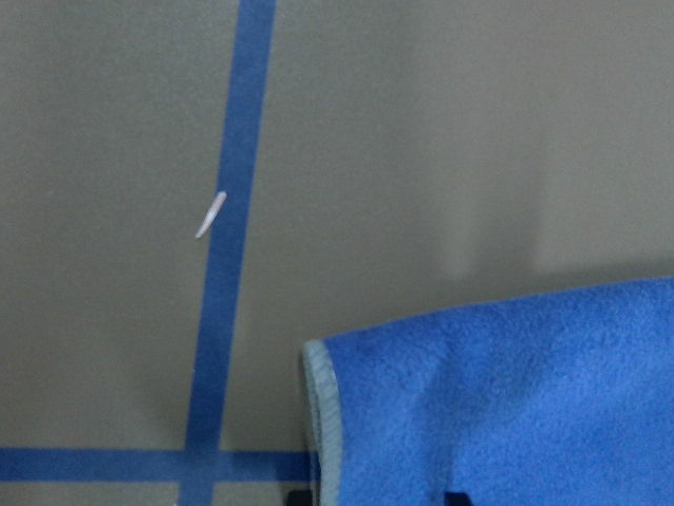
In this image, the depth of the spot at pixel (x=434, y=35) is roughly 15.1cm.
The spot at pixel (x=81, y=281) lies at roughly 13.4cm from the camera.
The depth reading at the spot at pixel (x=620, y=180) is 17.1cm.
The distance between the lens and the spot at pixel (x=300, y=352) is 15.0cm.
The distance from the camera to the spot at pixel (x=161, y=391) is 14.2cm.
